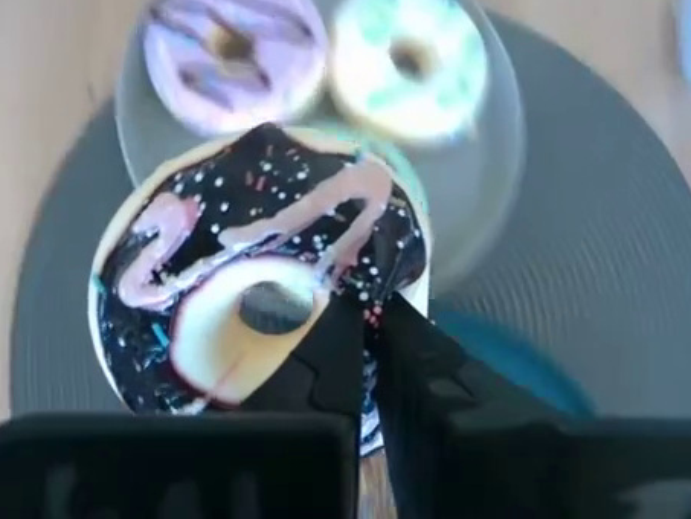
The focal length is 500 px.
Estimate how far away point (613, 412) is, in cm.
26.1
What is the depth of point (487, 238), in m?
0.24
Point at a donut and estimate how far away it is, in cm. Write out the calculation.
Location: (237, 40)
Edges: (144, 52), (325, 52)
Size in the image = 325 - 144 = 181 px
Physical size ~ 8.2 cm
Depth = focal length * physical size / size in the image = 500 * 8.2 / 181 = 22.7 cm
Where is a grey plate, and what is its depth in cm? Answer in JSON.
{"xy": [470, 170], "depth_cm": 25.7}
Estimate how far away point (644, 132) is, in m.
0.29
